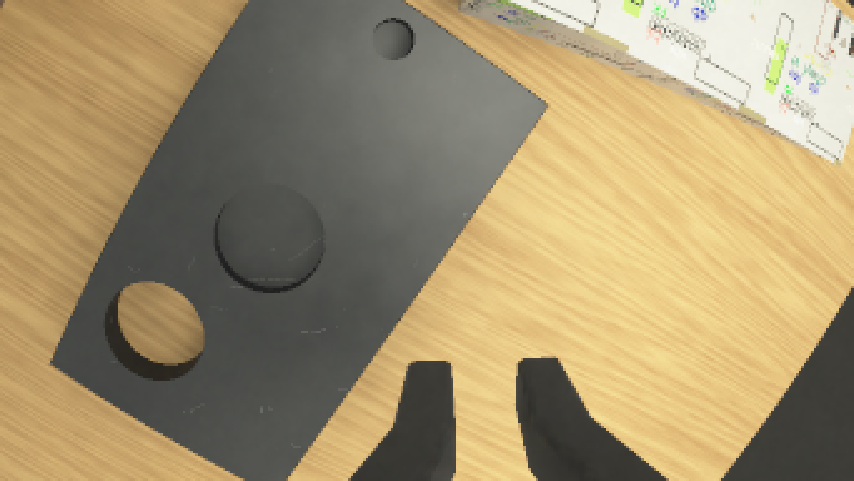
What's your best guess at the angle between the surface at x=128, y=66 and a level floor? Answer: Approx. 0°.
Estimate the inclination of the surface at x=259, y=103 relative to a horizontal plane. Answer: Approx. 0°.
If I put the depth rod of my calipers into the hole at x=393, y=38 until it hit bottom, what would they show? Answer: Approx. 12 mm.
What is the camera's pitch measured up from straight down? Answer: Approx. 16°.
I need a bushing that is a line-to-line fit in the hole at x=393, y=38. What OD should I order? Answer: Approx. 13 mm.
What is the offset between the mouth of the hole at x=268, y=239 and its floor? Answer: Approx. 6 mm.
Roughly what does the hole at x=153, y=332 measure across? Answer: Approx. 36 mm.
